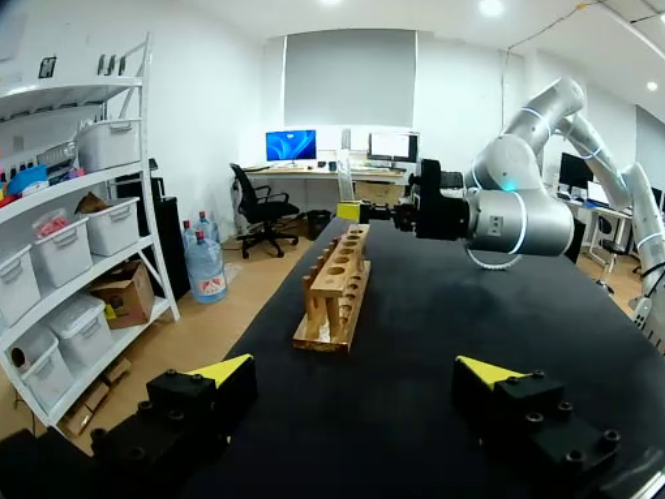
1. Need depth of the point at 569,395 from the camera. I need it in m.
0.189 m
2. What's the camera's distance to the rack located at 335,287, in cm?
28.4 cm
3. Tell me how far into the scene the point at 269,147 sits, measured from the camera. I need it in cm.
297.9 cm
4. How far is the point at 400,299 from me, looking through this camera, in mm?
419 mm
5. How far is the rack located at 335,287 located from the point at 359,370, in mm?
96 mm
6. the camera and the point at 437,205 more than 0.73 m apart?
No
